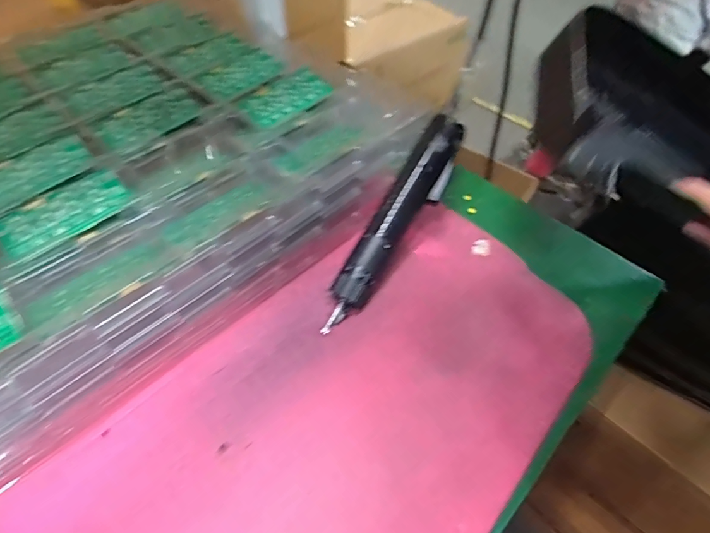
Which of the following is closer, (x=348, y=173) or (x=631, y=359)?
(x=348, y=173)

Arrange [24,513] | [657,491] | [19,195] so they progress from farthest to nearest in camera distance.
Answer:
[657,491] → [19,195] → [24,513]

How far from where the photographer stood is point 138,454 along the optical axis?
1.045 ft

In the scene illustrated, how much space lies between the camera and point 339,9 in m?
1.32

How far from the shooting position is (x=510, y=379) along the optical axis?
1.192 feet

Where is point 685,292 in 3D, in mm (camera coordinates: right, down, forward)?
(362, 29, 488)

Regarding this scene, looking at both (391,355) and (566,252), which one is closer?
(391,355)

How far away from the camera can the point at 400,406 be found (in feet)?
1.13

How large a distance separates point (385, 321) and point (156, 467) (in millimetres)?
204

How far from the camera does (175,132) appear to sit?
43.9 centimetres

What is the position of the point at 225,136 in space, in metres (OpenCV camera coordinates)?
(-0.127, -0.128, 0.437)

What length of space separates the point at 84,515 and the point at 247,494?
106 millimetres

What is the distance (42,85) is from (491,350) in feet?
1.72

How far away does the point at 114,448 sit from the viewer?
321mm

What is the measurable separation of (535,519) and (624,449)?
1.213 feet

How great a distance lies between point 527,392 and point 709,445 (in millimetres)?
431

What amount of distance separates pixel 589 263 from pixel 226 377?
14.26 inches

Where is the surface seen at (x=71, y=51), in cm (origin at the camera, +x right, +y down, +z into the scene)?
(-33.4, -25.3, 52.4)

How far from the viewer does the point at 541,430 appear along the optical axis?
1.101ft

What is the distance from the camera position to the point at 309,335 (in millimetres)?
387

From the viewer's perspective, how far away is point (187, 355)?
360 mm

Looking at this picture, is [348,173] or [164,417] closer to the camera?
[164,417]

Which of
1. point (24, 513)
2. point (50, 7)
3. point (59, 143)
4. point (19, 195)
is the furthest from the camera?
point (50, 7)
